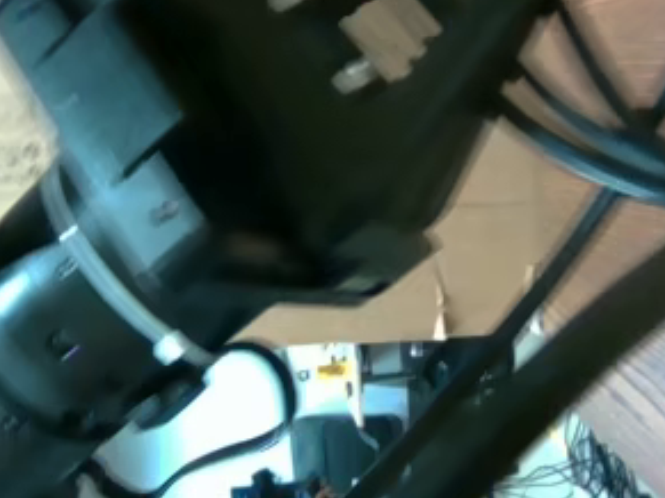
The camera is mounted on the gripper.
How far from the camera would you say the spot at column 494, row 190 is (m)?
0.851 m
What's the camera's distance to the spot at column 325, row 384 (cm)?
383.7 cm
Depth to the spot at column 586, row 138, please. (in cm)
15.1 cm
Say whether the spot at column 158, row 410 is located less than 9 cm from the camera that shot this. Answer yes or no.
no
